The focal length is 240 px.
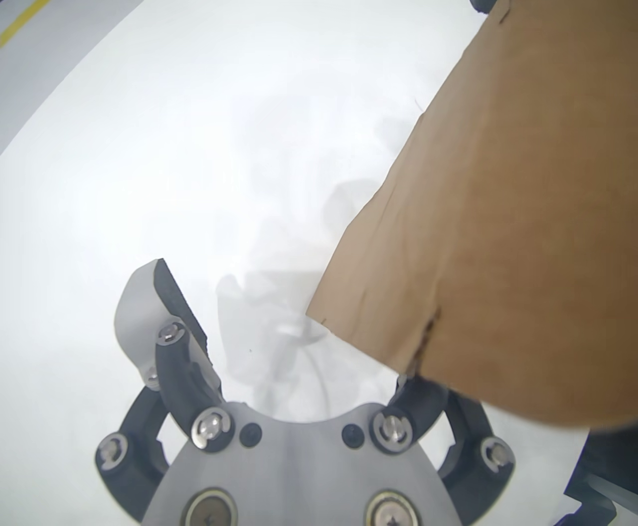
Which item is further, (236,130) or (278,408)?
(236,130)

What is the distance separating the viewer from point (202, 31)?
21.1 centimetres

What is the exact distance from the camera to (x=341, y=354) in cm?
18.5

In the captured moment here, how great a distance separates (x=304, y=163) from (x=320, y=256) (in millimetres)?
82

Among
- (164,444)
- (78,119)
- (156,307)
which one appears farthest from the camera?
(78,119)

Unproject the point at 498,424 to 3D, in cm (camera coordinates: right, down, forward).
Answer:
(16.3, 13.3, 18.9)

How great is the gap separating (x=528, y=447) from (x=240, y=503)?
274 mm

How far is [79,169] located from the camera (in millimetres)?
183

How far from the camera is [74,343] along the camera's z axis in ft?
0.546

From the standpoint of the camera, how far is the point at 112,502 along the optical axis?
154 millimetres

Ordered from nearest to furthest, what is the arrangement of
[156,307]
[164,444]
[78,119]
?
[156,307] → [164,444] → [78,119]

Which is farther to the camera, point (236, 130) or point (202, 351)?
point (236, 130)

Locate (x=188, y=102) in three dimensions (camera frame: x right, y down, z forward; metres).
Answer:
(-0.102, -0.143, 0.200)

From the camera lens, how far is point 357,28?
0.230 metres

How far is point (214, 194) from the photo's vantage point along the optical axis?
7.55 inches

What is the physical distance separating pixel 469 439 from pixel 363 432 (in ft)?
0.119

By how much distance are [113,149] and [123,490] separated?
0.232 meters

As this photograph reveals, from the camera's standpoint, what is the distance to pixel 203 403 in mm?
62

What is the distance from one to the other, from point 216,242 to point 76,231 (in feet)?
0.363

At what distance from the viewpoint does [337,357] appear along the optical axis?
18.4 cm

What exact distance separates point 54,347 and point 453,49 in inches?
18.29

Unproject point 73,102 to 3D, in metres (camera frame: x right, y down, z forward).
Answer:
(-0.203, -0.144, 0.189)
